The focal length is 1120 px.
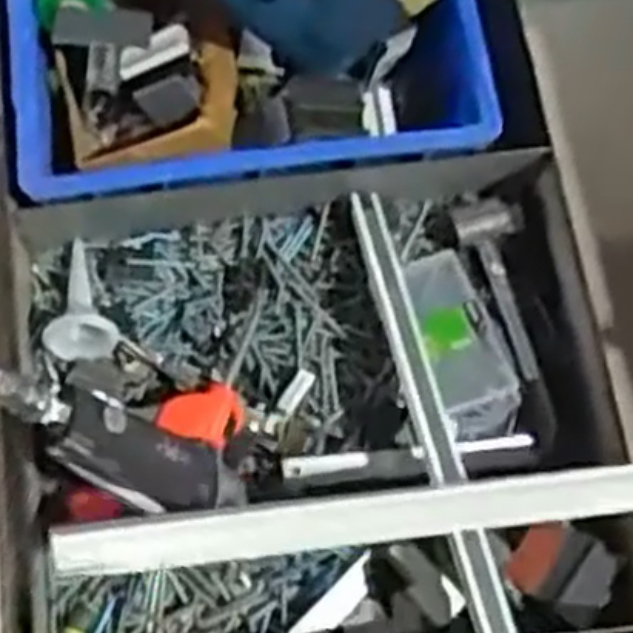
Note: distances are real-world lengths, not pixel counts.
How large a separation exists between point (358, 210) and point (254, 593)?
0.958 feet

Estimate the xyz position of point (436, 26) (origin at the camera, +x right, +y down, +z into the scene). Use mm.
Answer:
(91, -222, 861)

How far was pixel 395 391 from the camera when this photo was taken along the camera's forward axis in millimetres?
820

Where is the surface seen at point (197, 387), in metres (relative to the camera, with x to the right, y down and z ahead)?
(-0.087, 0.051, 0.815)

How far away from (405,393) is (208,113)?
0.812 feet

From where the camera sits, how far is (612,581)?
2.535 feet

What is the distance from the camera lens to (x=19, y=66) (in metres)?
0.808

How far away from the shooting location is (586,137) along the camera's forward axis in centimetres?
136.1

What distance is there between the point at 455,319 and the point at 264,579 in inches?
9.28

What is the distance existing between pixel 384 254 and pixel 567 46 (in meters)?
0.516

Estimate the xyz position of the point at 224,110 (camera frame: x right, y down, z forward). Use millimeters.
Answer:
(-69, -153, 818)

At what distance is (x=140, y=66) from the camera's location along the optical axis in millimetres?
821

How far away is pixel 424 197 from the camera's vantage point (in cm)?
88.5

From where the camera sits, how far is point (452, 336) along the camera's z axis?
84.2cm

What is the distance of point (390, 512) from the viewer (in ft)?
2.339

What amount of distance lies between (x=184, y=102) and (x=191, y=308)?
156 mm

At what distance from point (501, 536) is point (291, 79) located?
0.360m

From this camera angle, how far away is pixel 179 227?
2.815ft
